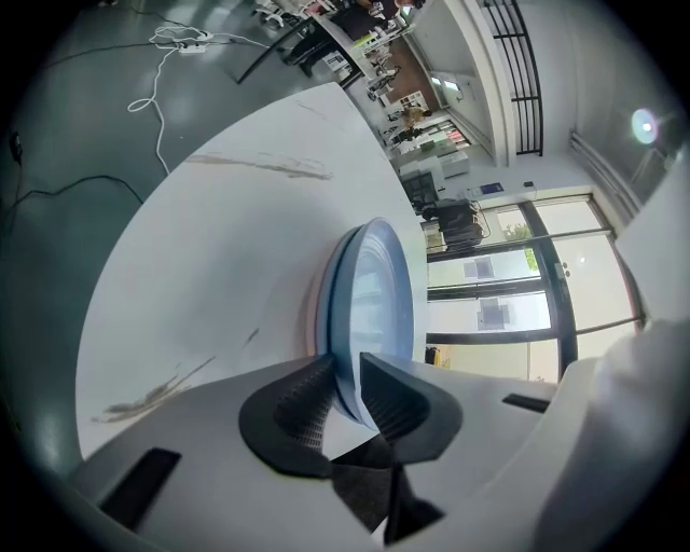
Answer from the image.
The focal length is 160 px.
The spot at pixel [427, 360] — depth? 80.2 in
Estimate how far from the lens the spot at pixel [413, 275] is. 19.3 in
What depth does the camera see the spot at pixel [417, 138] at? 153.9 in
What is the depth value of the spot at pixel [495, 320]? 79.4 in
Is the spot at pixel [233, 275] nearer than 9 in to the camera or not? True or false? true
Need depth of the spot at pixel [266, 321] from the camera. 4.9 in
